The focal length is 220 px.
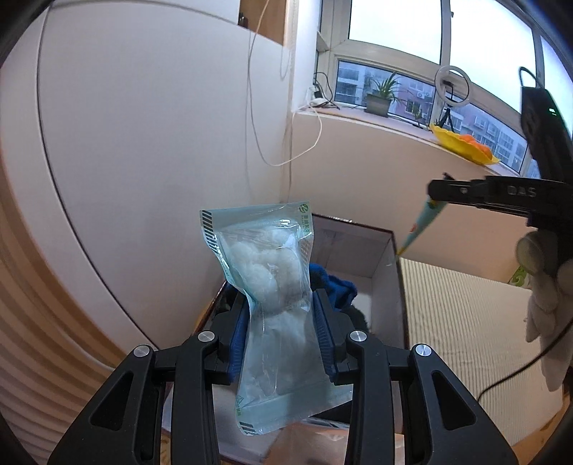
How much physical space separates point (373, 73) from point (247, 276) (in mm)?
1395

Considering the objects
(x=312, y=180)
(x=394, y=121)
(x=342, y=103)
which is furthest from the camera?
(x=342, y=103)

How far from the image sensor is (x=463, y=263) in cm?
65.3

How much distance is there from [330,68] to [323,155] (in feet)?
2.670

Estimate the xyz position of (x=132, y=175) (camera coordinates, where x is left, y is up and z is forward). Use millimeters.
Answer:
(129, 55, 150)

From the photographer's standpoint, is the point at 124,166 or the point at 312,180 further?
the point at 312,180

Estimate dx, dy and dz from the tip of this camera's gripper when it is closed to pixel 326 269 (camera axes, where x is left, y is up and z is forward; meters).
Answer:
(-0.072, -0.016, 0.229)

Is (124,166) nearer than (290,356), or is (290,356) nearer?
(290,356)

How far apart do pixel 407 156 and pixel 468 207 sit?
292mm

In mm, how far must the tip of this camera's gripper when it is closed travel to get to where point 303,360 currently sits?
41

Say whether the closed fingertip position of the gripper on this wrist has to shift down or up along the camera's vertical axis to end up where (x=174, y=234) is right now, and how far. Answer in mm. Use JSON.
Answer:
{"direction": "up", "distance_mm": 40}

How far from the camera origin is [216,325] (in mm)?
88

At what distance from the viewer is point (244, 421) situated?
0.281ft

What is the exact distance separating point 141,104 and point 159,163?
0.209ft

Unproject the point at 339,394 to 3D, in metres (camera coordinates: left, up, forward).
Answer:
(-0.032, -0.088, 0.099)

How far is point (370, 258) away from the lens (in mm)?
323

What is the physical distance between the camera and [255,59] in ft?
0.890

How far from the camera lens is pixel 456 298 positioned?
0.315 metres

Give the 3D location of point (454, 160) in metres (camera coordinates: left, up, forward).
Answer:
(-0.516, 0.240, 0.479)

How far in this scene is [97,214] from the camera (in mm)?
124

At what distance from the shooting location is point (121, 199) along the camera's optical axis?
14.6 cm

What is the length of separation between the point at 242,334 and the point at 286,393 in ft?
0.152

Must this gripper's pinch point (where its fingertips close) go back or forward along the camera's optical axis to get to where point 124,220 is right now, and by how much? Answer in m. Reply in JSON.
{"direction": "forward", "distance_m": 0.024}

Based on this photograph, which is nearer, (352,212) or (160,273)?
(160,273)

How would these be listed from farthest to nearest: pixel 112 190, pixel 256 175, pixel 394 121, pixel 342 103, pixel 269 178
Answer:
1. pixel 342 103
2. pixel 394 121
3. pixel 269 178
4. pixel 256 175
5. pixel 112 190

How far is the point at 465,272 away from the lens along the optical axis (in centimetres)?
66.8

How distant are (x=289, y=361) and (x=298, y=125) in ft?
2.060
